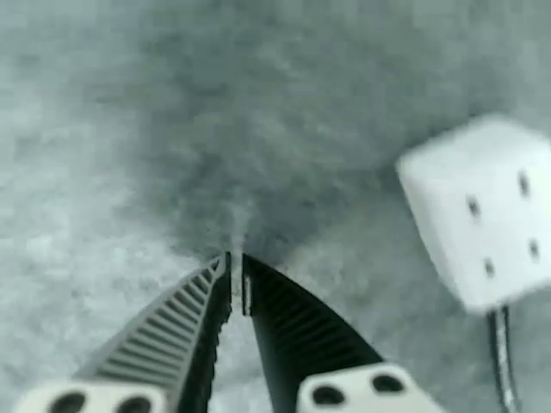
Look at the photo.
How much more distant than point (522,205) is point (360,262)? 0.027 m
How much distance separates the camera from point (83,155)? 0.106 m
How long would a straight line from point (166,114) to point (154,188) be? 0.022 m
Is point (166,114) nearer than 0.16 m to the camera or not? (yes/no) Yes
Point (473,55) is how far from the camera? 0.103 m
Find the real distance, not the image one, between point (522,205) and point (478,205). 0.012 m
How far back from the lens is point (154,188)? 0.112 m
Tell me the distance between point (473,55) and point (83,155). 0.106 m
